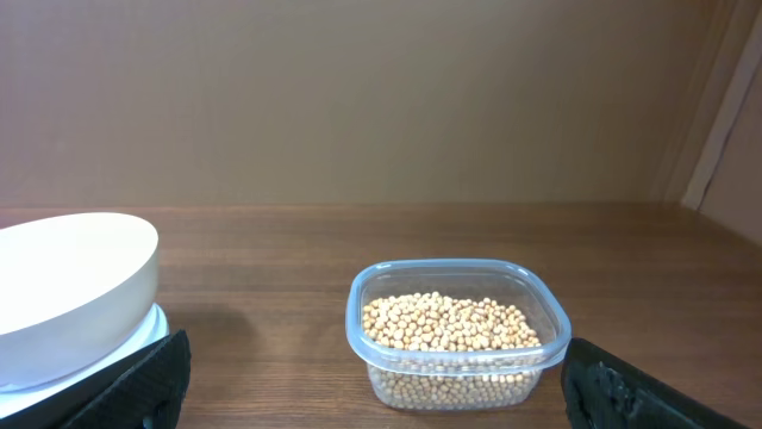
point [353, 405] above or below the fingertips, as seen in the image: below
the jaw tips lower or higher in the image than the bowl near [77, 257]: lower
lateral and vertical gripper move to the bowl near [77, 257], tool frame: left 11.0 inches, down 4.5 inches
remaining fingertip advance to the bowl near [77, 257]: 9.2 inches
